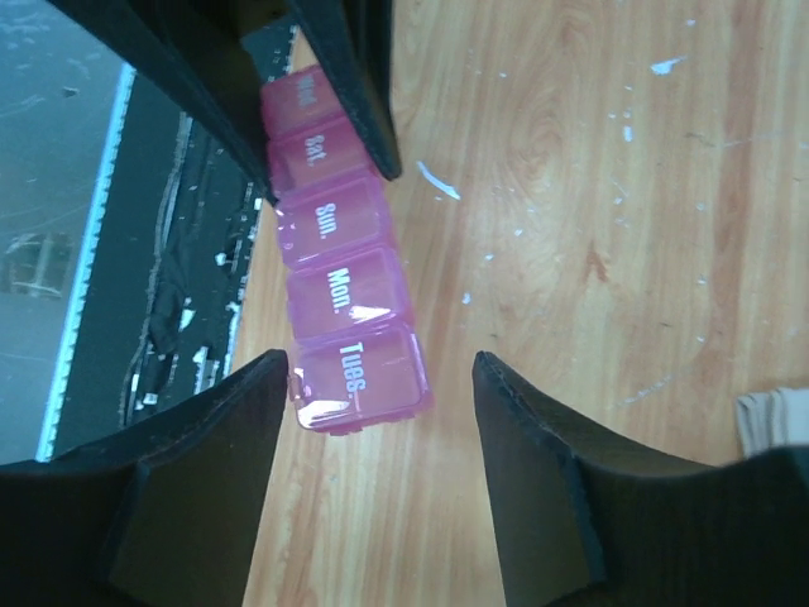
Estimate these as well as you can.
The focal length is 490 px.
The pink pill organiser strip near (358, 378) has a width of 39 millimetres.
